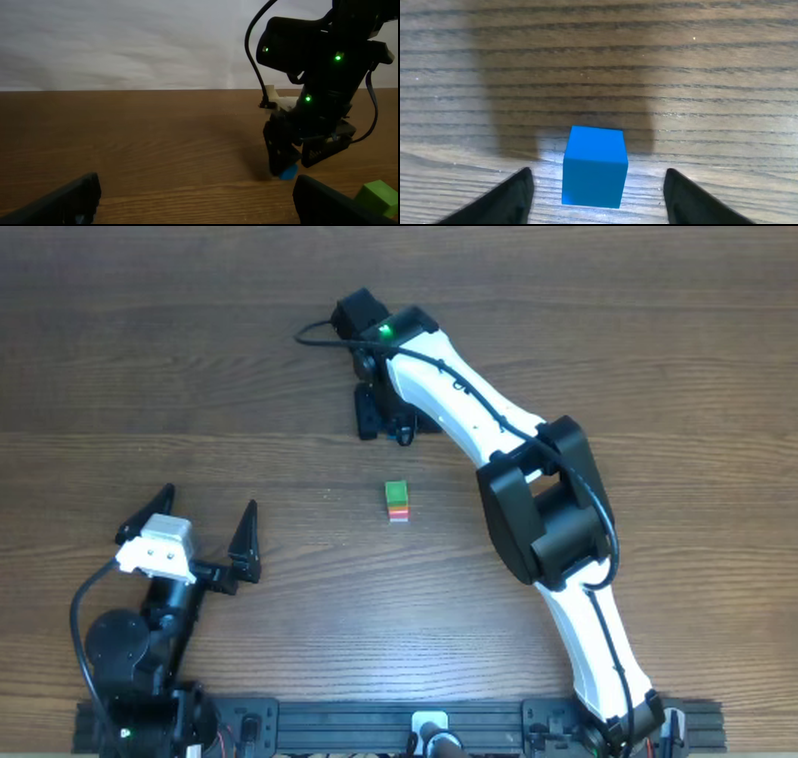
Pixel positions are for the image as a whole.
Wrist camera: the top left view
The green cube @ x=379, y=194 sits 0.218 meters from the camera.
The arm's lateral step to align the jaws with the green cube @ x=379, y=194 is 0.196 meters right.
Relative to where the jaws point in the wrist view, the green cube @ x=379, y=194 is 0.103 meters down.
